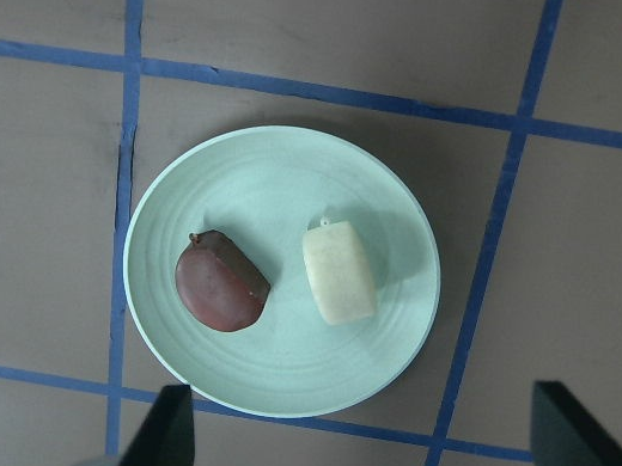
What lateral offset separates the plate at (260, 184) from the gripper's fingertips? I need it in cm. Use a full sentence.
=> Seen from the wrist camera, the plate at (260, 184) is offset from the fingertips by 4.8 centimetres to the left.
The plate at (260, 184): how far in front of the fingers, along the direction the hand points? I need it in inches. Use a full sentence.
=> The gripper's remaining advance to be level with the plate at (260, 184) is 7.9 inches.
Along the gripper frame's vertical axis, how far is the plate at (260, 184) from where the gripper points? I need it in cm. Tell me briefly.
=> It's 4.5 centimetres up in the gripper's frame.
